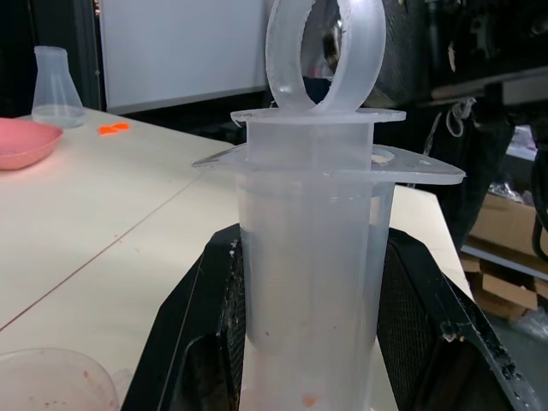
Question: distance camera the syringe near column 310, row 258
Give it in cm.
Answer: 7.5 centimeters from the camera.

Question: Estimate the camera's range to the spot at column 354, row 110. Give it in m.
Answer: Somewhere near 0.074 meters.

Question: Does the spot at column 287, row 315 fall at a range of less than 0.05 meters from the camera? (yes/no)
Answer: No

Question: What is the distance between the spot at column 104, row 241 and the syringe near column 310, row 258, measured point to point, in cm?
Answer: It's about 34.7 centimeters.

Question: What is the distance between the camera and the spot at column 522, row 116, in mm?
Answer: I'd estimate 104 millimeters.

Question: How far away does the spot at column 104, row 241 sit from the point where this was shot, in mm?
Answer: The spot at column 104, row 241 sits about 362 millimeters away.

